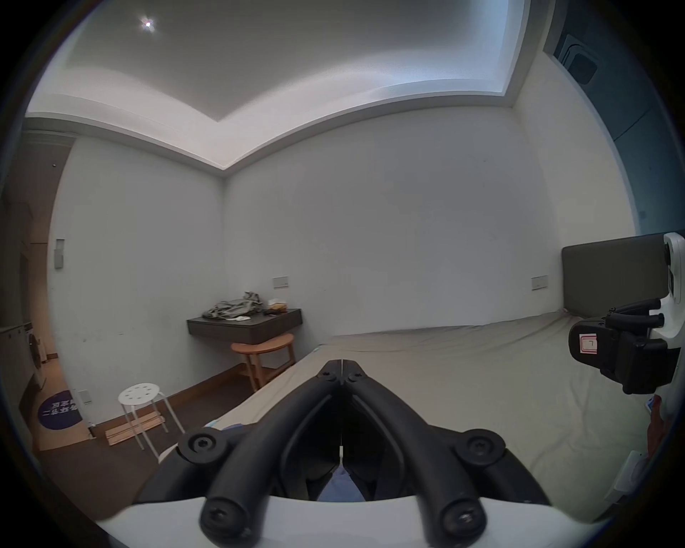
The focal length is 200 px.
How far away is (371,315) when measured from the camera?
1547 mm

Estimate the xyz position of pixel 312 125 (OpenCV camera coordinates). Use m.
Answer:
(-0.276, -1.355, 1.494)

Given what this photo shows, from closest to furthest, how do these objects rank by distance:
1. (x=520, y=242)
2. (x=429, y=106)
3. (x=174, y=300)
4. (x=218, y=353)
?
1. (x=520, y=242)
2. (x=429, y=106)
3. (x=174, y=300)
4. (x=218, y=353)

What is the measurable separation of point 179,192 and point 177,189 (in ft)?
0.125

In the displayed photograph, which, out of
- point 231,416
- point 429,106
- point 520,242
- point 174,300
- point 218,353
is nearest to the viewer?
point 231,416

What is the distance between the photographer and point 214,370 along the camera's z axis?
1690 mm

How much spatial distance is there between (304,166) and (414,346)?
1.749 m

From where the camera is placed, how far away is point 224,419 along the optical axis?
1.824 feet

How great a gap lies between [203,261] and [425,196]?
216.6 centimetres

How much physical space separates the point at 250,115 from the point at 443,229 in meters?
2.092

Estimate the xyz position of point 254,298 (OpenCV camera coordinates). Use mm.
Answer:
(-819, 219, 1766)

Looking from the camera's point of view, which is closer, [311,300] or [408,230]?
[408,230]

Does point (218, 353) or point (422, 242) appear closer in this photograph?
point (422, 242)

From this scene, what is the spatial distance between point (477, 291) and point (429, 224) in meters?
0.614

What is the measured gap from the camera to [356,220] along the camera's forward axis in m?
1.562

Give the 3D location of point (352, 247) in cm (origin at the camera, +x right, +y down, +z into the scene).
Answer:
(7.4, -21.4, 158.3)

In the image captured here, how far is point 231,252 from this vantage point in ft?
6.690

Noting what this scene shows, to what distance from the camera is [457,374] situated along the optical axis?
28.94 inches

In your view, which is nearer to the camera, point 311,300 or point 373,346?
point 373,346

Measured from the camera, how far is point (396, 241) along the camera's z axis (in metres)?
1.467

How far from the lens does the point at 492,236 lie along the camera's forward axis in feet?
3.997

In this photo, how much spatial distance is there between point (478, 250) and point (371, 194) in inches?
36.50

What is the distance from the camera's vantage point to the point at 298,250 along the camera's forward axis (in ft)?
5.717
